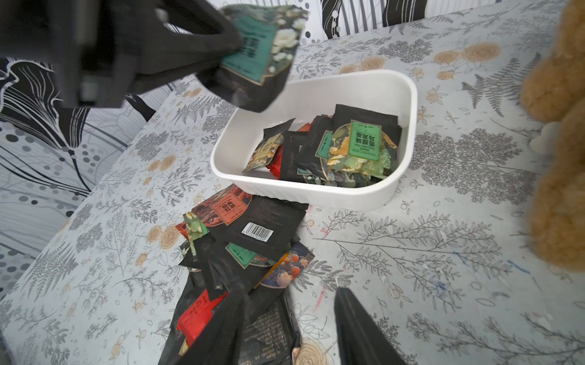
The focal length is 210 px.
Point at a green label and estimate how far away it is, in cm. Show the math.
Pixel: (364, 140)
Opposite edges: (349, 139), (379, 141)
Apparent span = sqrt((379 - 349)^2 + (141 - 139)^2) = 30 px
Physical span ≈ 3.6 cm
Distance from the camera = focal length * physical span / apparent span = 210 * 3.6 / 30 = 25.2 cm
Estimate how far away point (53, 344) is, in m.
0.300
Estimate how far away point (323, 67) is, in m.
0.416
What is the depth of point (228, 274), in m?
0.221
